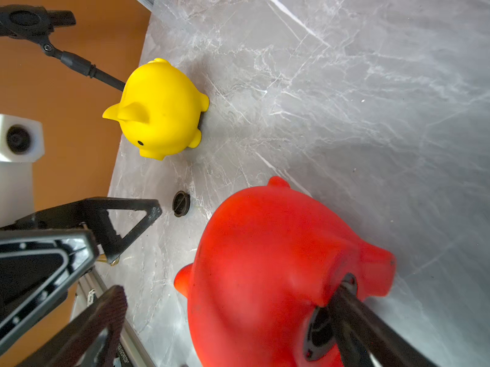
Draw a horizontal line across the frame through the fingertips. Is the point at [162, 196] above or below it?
Above.
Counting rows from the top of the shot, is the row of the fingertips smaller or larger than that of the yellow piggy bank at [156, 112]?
Larger.
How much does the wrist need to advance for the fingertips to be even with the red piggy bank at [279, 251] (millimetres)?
8 mm.
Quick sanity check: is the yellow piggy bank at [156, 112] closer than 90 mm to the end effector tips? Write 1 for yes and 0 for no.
0
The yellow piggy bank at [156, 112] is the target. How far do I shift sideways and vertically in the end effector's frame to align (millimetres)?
83 mm left, then 45 mm up.
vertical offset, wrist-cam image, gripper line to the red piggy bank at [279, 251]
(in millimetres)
19 mm up.
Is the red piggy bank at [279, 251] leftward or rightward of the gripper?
Right.
